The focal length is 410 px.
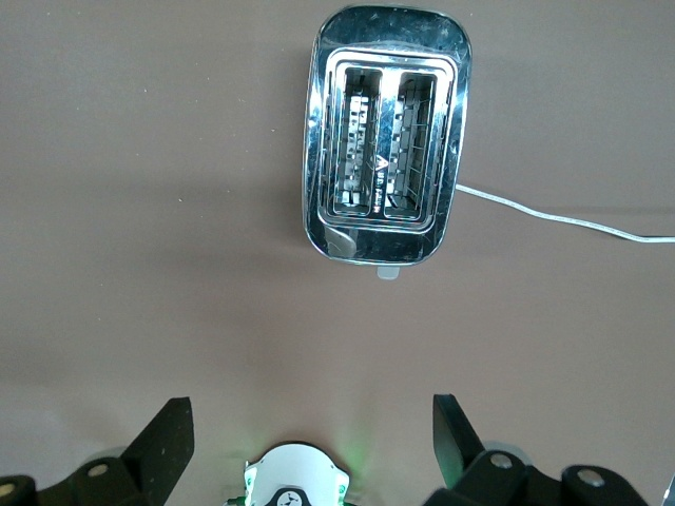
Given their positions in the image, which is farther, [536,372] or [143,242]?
[536,372]

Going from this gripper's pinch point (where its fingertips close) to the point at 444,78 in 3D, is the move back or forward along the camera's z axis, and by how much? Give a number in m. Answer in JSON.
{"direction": "forward", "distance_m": 0.215}

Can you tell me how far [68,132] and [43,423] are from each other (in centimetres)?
52.0

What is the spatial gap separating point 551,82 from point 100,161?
63.6cm

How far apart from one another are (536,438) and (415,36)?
26.82 inches

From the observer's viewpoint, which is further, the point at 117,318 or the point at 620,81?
the point at 117,318

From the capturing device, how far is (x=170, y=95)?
0.556 m

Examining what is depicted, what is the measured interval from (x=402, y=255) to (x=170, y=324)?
428 millimetres

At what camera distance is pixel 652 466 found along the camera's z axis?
0.721m

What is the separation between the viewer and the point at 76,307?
2.148ft

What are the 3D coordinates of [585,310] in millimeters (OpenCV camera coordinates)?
(386, 88, 635)

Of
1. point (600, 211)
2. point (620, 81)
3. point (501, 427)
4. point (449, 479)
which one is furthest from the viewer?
point (501, 427)

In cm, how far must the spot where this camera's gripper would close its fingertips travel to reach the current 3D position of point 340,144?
31.4

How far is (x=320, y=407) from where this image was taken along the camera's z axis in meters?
0.701

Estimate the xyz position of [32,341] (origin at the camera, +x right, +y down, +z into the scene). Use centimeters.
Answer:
(-51.4, 14.4, 67.5)

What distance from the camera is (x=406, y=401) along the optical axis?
69.2 centimetres

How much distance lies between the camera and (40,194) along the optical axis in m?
0.599

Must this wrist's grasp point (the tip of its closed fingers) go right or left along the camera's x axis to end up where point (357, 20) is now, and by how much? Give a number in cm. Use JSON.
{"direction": "right", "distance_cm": 2.6}

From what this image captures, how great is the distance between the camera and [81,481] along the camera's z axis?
0.100 m

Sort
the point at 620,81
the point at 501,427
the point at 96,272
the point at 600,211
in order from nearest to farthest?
the point at 620,81 → the point at 600,211 → the point at 96,272 → the point at 501,427

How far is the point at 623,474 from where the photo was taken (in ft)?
2.389

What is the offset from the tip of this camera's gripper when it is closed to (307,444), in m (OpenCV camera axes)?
(-0.047, 0.279, 0.560)

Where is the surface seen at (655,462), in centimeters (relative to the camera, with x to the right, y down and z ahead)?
(55.9, 36.8, 71.8)

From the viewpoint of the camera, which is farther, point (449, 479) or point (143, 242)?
point (143, 242)

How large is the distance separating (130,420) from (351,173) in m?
0.608

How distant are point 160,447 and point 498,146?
0.561 m

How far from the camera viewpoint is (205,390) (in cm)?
69.6
